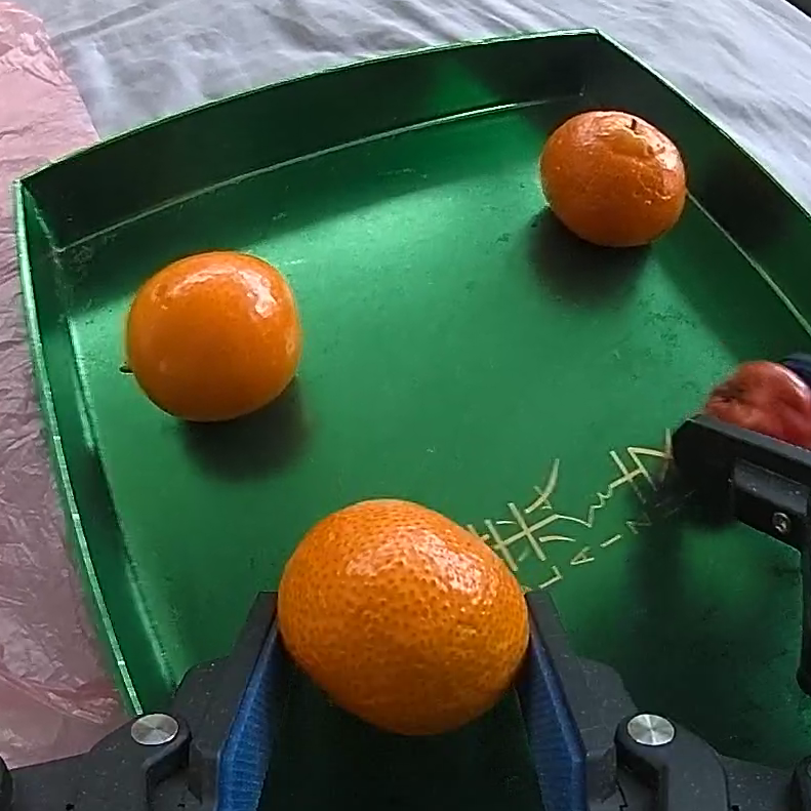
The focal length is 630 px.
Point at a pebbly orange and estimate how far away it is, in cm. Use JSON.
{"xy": [402, 614], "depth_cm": 9.0}
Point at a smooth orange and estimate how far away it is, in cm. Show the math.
Position in the image: (212, 335)
Opposite edges: (212, 251), (212, 422)
Size in the image = 422 - 251 = 171 px
True size ≈ 3.8 cm
Depth = focal length · true size / size in the image = 630 · 3.8 / 171 = 14.0 cm
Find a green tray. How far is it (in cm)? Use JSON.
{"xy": [41, 330], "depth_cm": 13.2}
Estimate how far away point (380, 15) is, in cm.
24.1
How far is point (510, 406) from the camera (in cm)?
15.7
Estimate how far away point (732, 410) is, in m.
0.133
